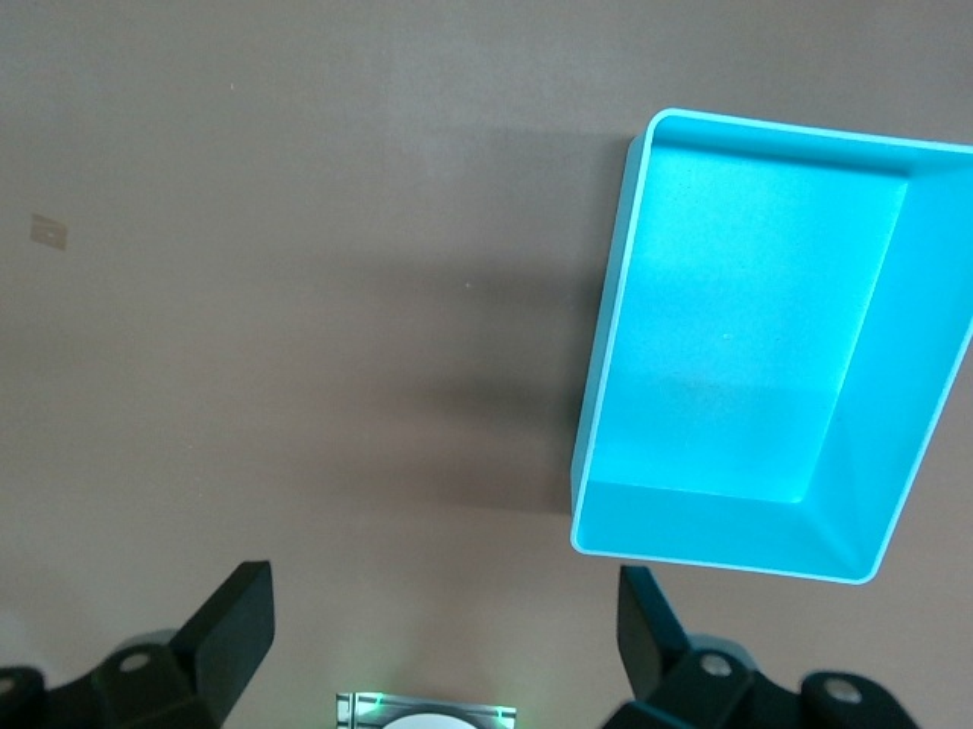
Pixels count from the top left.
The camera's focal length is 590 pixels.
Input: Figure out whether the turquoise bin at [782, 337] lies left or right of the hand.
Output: right
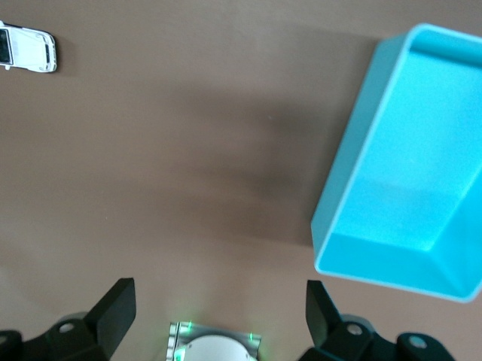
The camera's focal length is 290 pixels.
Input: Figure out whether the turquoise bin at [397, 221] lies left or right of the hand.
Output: right
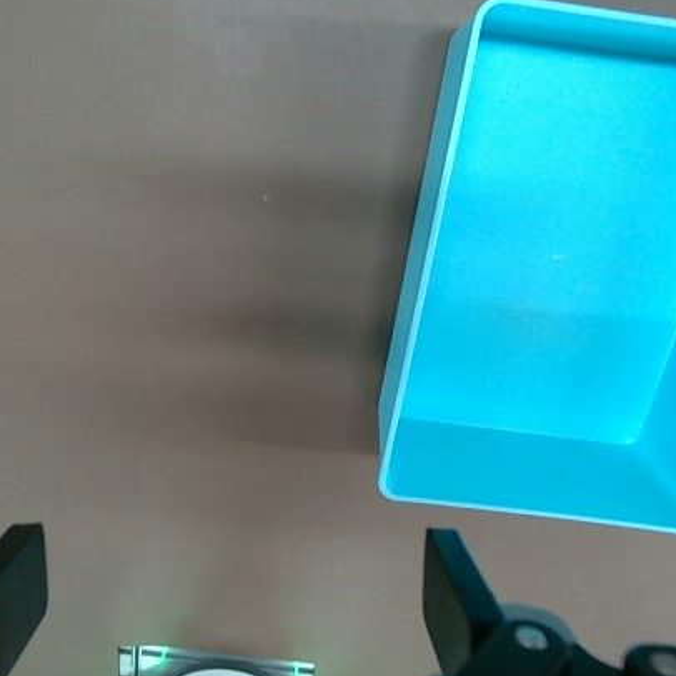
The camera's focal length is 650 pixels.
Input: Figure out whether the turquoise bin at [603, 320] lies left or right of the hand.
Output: right
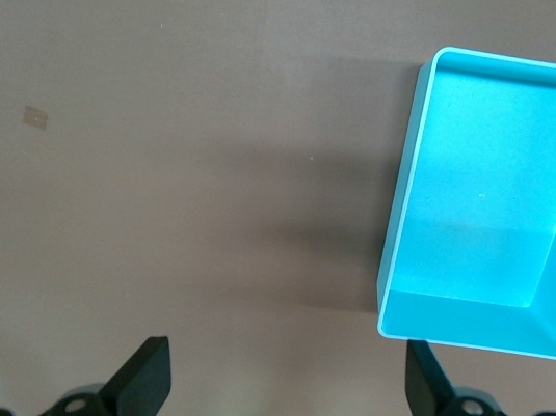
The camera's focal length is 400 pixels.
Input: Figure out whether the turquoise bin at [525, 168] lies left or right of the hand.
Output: right
